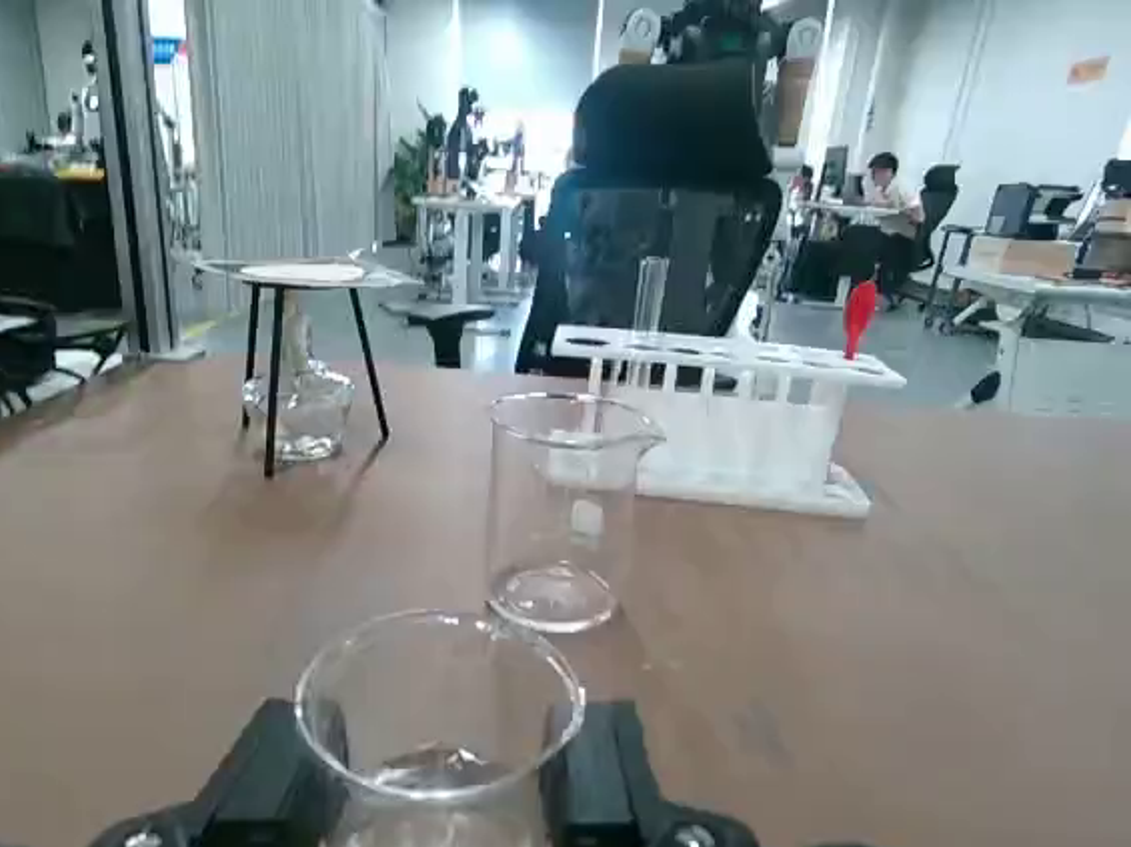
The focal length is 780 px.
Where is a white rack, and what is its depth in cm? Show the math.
Location: (751, 445)
Edges: (714, 500), (732, 339)
Apparent span = sqrt((732 - 714)^2 + (500 - 339)^2) = 162 px
True span ≈ 11.0 cm
Distance = focal length * true span / apparent span = 780 * 11.0 / 162 = 53.0 cm
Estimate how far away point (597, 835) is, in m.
0.106
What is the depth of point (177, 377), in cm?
73.6
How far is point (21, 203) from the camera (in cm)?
417.1
